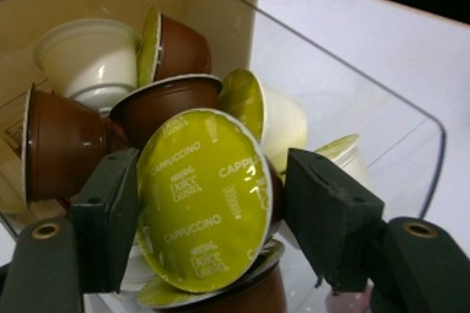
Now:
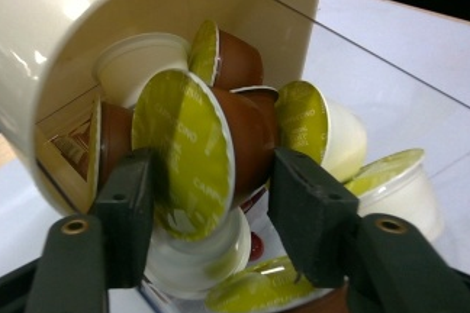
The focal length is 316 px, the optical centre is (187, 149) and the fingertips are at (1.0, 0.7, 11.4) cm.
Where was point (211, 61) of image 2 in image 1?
[153, 49]
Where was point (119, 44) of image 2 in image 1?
[59, 29]
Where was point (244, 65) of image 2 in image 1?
[189, 54]
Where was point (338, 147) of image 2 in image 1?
[276, 135]
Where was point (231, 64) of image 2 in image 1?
[174, 53]
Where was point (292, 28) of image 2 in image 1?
[241, 16]
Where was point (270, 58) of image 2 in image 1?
[219, 47]
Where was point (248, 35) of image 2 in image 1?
[196, 23]
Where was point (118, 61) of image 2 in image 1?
[58, 47]
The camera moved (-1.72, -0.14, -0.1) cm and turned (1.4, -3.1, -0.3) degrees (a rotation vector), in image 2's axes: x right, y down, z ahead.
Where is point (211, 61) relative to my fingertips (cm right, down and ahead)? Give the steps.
In image 1: (153, 49)
Lens distortion: small
Without the rotation = (153, 49) rotated by (-1.4, 3.1, 0.3) degrees = (171, 58)
Disparity in x = 171 − 211 = -40 px
Pixels from centre = 171 − 187 = -16 px
Depth = (focal length × move right − pixels from centre × move ahead) / disparity = (316 × (-1.72) − (-16) × (-0.1)) / (-40) = (-543.52 − 1.6) / (-40) = -545.12 / (-40) = 13.6 cm
Right of the camera = (x − centre x) × depth / focal length = (211 − 187) × 13.6 / 316 = 1.0 cm
Down from the camera = (y − centre y) × depth / focal length = (61 − 149) × 13.6 / 316 = -3.8 cm
Offset = (right, down, depth) − fingertips = (1.0, -3.8, 13.6) − (1.0, 0.7, 11.4) = (0.0, -4.5, 2.2) cm
Would closing now pinch that exact spot? no
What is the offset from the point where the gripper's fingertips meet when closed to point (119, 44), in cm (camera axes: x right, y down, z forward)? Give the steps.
In image 1: (59, 29)
Lens distortion: small
Without the rotation = (59, 29) rotated by (-1.4, 3.1, 0.3) degrees = (80, 39)
Disparity in x = 80 − 119 = -39 px
Pixels from centre = 80 − 187 = -107 px
Depth = (focal length × move right − pixels from centre × move ahead) / disparity = (316 × (-1.72) − (-107) × (-0.1)) / (-39) = (-543.52 − 10.7) / (-39) = -554.22 / (-39) = 14.2 cm
Right of the camera = (x − centre x) × depth / focal length = (119 − 187) × 14.2 / 316 = -3.1 cm
Down from the camera = (y − centre y) × depth / focal length = (44 − 149) × 14.2 / 316 = -4.7 cm
Offset = (right, down, depth) − fingertips = (-3.1, -4.7, 14.2) − (1.0, 0.7, 11.4) = (-4.1, -5.4, 2.8) cm
Would closing now pinch that exact spot? no
